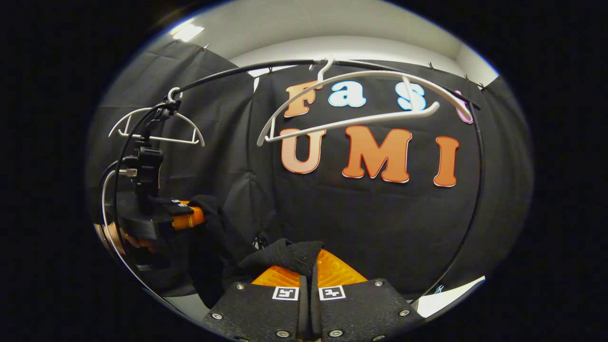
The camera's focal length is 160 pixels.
1. How far off is the point at x=391, y=209 from whoever took this picture? Use a full sentence.
The distance between the lens and the point at x=391, y=209 is 0.707 m.
2. What's the distance to the point at x=373, y=204 from the camera position? Use a full sentence.
Along the camera's viewing axis, the point at x=373, y=204 is 0.757 m out.
3. How much more distant from the viewpoint is the point at x=260, y=180 than the point at x=407, y=268? Use a full sentence.
The additional distance from the camera to the point at x=260, y=180, beyond the point at x=407, y=268, is 0.479 m.
